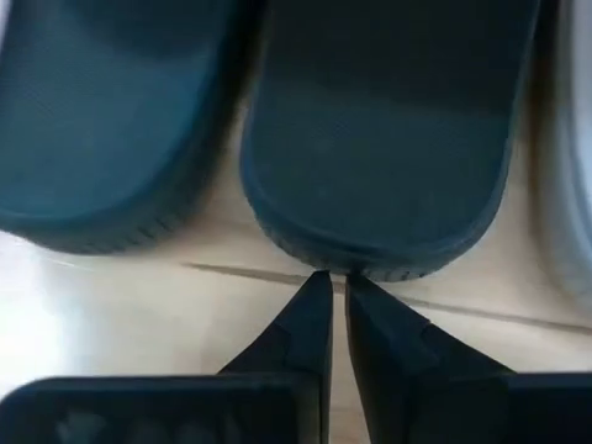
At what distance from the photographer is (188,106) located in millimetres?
122

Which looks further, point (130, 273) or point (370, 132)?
point (130, 273)

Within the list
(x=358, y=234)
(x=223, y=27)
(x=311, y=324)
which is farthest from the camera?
(x=223, y=27)

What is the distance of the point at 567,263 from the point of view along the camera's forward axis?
0.360 feet

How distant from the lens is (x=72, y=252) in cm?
13.2

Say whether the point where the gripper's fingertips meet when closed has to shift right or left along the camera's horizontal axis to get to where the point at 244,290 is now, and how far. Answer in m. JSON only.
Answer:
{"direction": "left", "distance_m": 0.031}

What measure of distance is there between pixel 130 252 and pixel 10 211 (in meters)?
0.037

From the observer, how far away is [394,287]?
5.03 inches

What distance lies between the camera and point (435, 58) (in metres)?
0.114

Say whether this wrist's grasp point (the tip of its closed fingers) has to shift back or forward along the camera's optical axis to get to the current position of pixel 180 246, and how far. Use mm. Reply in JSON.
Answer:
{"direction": "forward", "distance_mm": 32}

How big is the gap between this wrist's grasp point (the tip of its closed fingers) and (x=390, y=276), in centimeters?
1.6

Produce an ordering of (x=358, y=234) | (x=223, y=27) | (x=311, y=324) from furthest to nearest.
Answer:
1. (x=223, y=27)
2. (x=358, y=234)
3. (x=311, y=324)

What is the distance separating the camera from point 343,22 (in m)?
0.120

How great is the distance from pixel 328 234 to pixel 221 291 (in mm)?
49

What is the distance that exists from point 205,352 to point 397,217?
7.5 centimetres

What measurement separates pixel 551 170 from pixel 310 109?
73 mm

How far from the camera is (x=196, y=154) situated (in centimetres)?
12.4

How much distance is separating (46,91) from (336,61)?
0.089 meters

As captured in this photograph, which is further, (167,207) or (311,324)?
(167,207)

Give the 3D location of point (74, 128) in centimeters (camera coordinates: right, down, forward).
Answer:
(-6.6, -2.8, 12.3)

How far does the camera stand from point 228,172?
5.73 inches

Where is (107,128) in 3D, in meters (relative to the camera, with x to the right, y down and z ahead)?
(-0.056, -0.028, 0.123)

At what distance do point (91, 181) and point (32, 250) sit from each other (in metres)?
0.050

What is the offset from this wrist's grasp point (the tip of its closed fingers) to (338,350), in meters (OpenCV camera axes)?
(-0.001, 0.022, 0.017)

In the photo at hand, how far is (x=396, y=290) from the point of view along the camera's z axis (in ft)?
0.419

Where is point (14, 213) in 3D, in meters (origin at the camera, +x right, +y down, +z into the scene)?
(-0.080, -0.002, 0.117)

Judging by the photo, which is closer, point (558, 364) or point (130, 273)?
point (558, 364)
